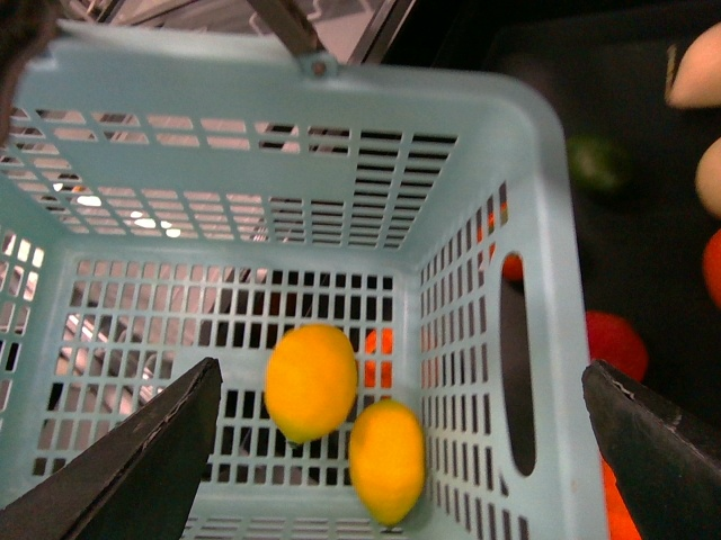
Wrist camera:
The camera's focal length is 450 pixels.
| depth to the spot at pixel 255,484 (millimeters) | 344 |
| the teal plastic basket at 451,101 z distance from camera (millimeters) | 213 |
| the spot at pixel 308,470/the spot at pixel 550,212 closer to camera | spot at pixel 550,212 |
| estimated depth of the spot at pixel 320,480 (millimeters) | 343 |
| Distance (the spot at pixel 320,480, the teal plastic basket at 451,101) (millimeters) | 284 |
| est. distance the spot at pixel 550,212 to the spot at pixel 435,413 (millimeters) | 179 |
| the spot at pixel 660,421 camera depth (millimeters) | 77 |
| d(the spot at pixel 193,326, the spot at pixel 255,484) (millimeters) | 135 |
